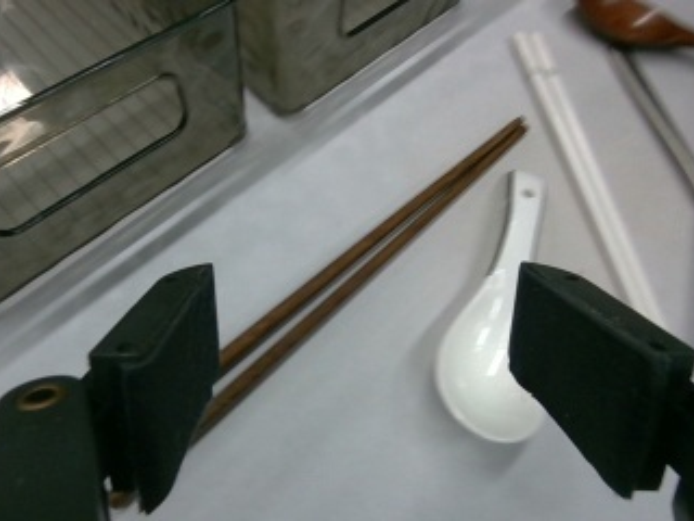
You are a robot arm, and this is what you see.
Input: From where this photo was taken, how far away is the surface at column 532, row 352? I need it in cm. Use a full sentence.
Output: From where the picture was taken, the surface at column 532, row 352 is about 9.4 cm away.
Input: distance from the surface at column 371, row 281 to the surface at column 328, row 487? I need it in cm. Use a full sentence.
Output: Between the surface at column 371, row 281 and the surface at column 328, row 487, the distance is 8.4 cm.
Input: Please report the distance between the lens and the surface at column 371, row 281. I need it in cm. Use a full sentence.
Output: Relative to the camera, the surface at column 371, row 281 sits at a depth of 20.7 cm.
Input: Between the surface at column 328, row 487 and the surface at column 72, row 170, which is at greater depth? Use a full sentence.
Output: Of the two, the surface at column 328, row 487 and the surface at column 72, row 170, the farther is the surface at column 72, row 170.
